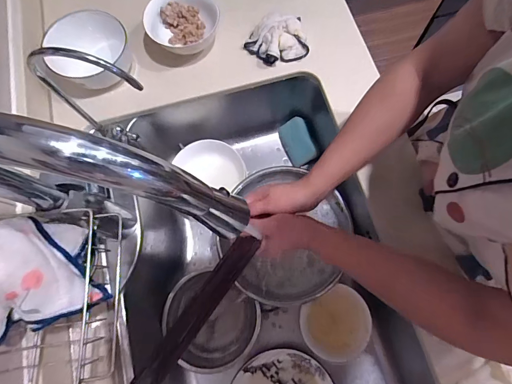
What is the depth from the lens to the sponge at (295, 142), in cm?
72.5
